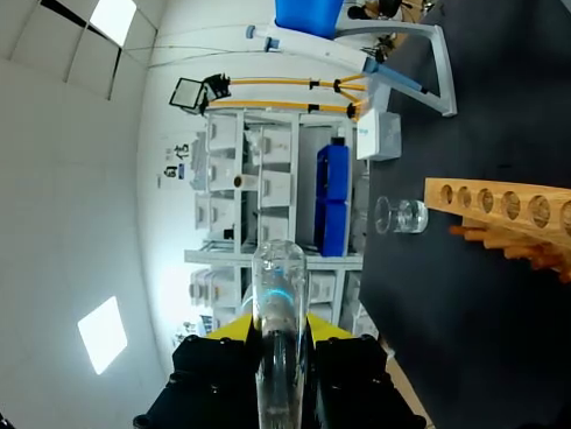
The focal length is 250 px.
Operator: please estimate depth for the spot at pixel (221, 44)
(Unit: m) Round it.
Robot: 2.15 m
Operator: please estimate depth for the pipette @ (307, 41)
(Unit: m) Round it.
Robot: 0.23 m
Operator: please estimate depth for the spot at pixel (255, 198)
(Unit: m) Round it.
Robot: 2.22 m
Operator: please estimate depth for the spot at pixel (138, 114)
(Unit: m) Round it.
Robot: 2.20 m
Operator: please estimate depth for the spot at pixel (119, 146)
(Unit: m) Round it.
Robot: 1.97 m
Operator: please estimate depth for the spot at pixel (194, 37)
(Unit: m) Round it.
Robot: 2.13 m
